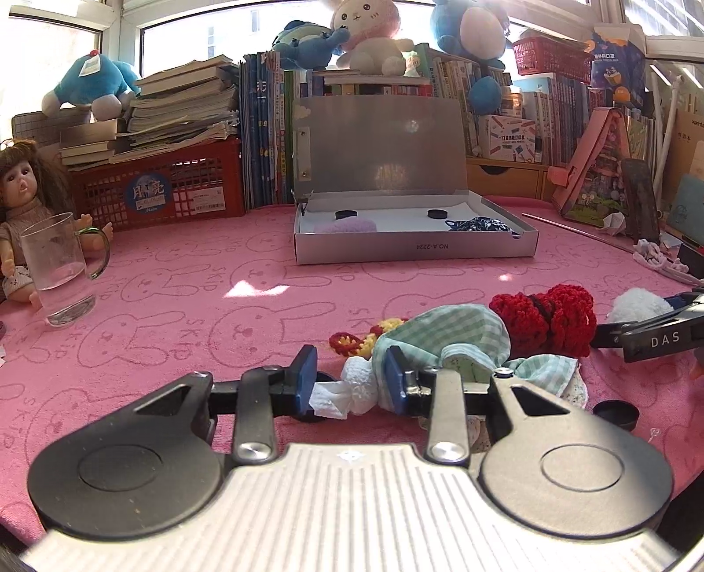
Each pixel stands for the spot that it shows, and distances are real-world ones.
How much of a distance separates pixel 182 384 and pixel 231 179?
515 mm

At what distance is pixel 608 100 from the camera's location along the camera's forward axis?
21.88 inches

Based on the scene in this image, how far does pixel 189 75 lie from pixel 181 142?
5.44 inches

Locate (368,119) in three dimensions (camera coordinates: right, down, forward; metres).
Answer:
(0.029, -0.282, 0.543)

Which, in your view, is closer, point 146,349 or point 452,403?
point 452,403

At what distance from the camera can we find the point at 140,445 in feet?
0.174

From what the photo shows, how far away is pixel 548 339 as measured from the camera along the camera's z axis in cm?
19.4

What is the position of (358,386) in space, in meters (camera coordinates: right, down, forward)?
(0.003, 0.050, 0.143)

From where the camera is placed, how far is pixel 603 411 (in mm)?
149

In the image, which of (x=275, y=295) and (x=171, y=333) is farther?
(x=275, y=295)

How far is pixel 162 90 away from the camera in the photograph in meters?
0.434

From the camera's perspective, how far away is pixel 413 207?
55.8 centimetres

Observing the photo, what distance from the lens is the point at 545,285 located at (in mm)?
309

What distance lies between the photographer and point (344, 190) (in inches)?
21.90

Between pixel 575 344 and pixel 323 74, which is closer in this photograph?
pixel 575 344

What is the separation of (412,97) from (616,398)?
568 mm

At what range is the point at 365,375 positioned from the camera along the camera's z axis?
14.7cm

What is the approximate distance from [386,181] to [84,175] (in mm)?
597

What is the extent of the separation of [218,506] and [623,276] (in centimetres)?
47.3

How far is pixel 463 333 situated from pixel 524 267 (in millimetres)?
250

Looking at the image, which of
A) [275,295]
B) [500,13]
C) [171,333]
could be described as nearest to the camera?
[171,333]

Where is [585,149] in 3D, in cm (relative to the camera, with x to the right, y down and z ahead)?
(45.9, -25.0, 49.2)

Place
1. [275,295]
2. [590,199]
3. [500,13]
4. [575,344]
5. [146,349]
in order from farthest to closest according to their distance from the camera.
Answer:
[500,13] → [590,199] → [275,295] → [146,349] → [575,344]
